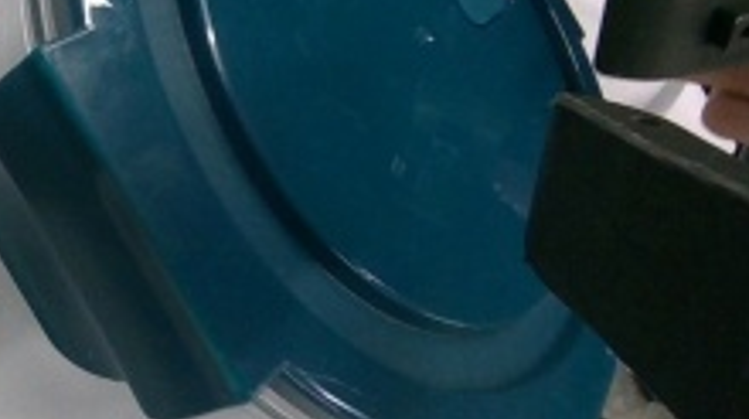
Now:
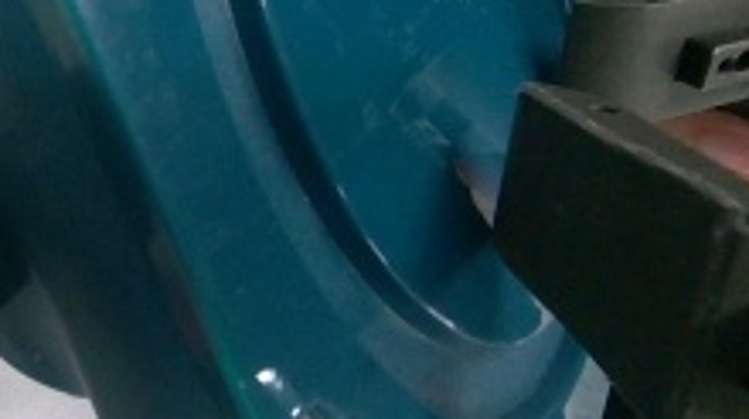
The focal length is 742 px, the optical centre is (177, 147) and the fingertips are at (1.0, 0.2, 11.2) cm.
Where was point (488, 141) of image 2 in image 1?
[467, 162]
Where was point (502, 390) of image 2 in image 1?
[494, 365]
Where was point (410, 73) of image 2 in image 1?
[375, 116]
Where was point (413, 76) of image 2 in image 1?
[379, 118]
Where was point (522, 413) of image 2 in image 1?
[516, 383]
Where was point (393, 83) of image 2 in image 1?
[358, 128]
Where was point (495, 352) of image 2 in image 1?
[486, 335]
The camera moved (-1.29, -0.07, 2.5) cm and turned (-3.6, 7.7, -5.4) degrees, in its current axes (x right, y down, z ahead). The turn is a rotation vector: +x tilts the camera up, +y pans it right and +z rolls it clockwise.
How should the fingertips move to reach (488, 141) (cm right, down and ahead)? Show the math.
Match in image 1: (467, 162)
Lens distortion: small
Without the rotation = (467, 162) rotated by (3.6, -7.7, 5.4) degrees = (357, 137)
Parallax in x = 357 - 488 = -131 px
Pixels from centre = 357 - 177 = 180 px
Depth = (focal length · move right - pixels from centre · move ahead) / parallax = (742 · (-1.29) - 180 · 2.5) / (-131) = (-957.18 - 450) / (-131) = -1407.18 / (-131) = 10.7 cm
Right of the camera = (x - centre x) · depth / focal length = (488 - 177) · 10.7 / 742 = 4.5 cm
Down from the camera = (y - centre y) · depth / focal length = (141 - 147) · 10.7 / 742 = -0.1 cm
From the fingertips = (right, down, depth) - fingertips = (4.5, -0.1, 10.7) - (1.0, 0.2, 11.2) = (3.5, -0.3, -0.5) cm
Between the fingers? maybe
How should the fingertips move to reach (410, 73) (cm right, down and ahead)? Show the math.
Match in image 1: (375, 116)
Lens distortion: small
Without the rotation = (375, 116) rotated by (3.6, -7.7, 5.4) degrees = (276, 84)
Parallax in x = 276 - 410 = -134 px
Pixels from centre = 276 - 177 = 99 px
Depth = (focal length · move right - pixels from centre · move ahead) / parallax = (742 · (-1.29) - 99 · 2.5) / (-134) = (-957.18 - 247.5) / (-134) = -1204.68 / (-134) = 9.0 cm
Right of the camera = (x - centre x) · depth / focal length = (410 - 177) · 9.0 / 742 = 2.8 cm
Down from the camera = (y - centre y) · depth / focal length = (73 - 147) · 9.0 / 742 = -0.9 cm
From the fingertips = (right, down, depth) - fingertips = (2.8, -0.9, 9.0) - (1.0, 0.2, 11.2) = (1.8, -1.1, -2.2) cm
Between the fingers? maybe
